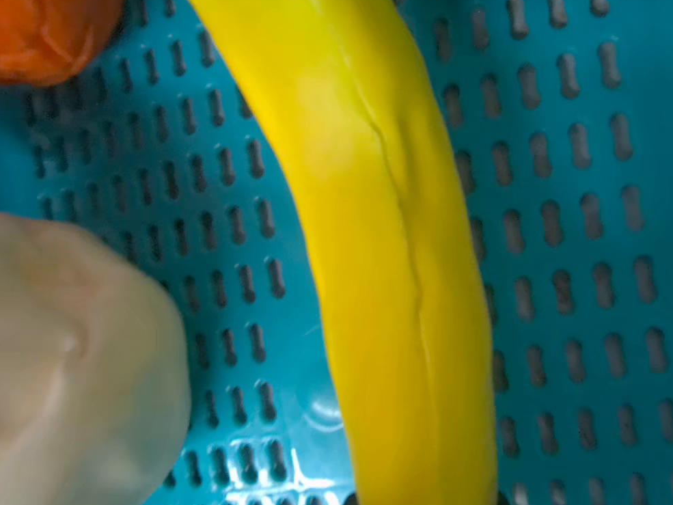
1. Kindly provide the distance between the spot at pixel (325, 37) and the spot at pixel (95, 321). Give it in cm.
~6.8 centimetres
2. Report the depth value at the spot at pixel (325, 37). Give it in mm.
I'd say 68 millimetres.
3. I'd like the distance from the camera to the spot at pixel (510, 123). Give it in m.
Its depth is about 0.099 metres.
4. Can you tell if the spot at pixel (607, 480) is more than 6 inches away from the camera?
No.
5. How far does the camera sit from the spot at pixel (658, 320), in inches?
That's 3.5 inches.
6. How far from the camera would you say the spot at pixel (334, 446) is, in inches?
Depth: 4.8 inches.
